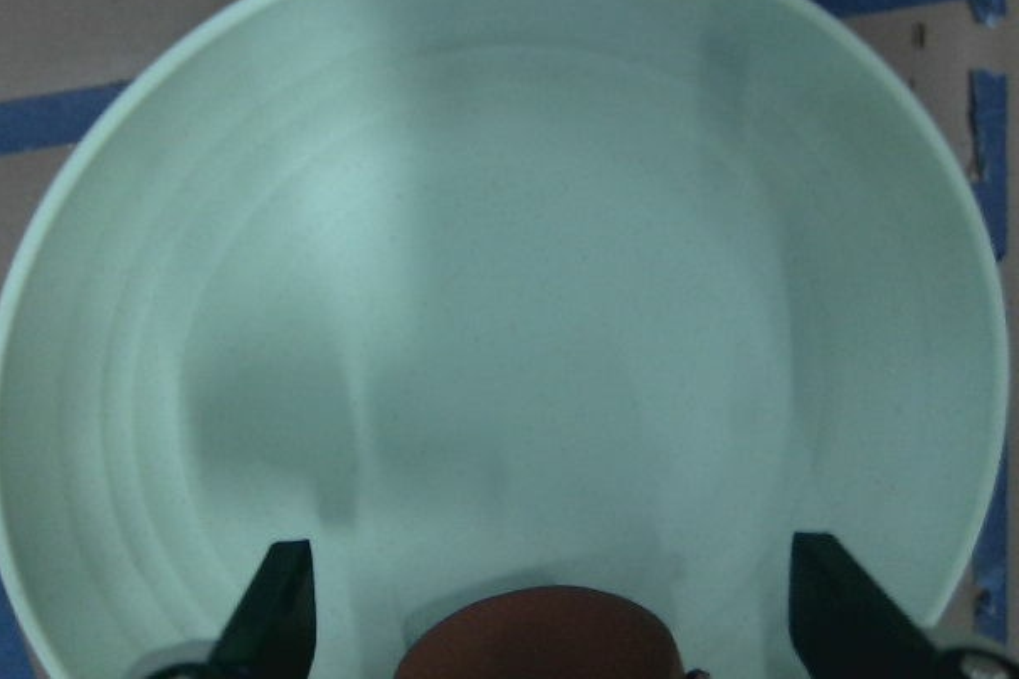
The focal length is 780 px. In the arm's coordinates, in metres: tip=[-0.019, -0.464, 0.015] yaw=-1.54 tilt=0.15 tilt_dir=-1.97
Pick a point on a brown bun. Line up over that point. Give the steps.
Brown bun: pixel (538, 641)
Going straight down, the gripper lands at: (528, 513)
Error right in the picture ≈ -0.002 m
Error up in the picture ≈ -0.021 m
Picture right, in the arm's axes = (cos(yaw), sin(yaw)) = (cos(-1.54), sin(-1.54)) = (0.031, -1.000)
Picture up, in the arm's axes = (-sin(yaw), cos(yaw)) = (1.000, 0.031)
Move = error right · picture right + error up · picture up = -0.002 · (0.031, -1.000) + (-0.021) · (1.000, 0.031) = (-0.021, 0.001) m
New position = tip + move = (-0.019, -0.464) + (-0.021, 0.001) = (-0.040, -0.463) m
Distance to move = √((-0.021)² + 0.001²) = 0.021 m
Lined up to begin with (within 0.02 m)? 0.021 ≥ 0.02, so no
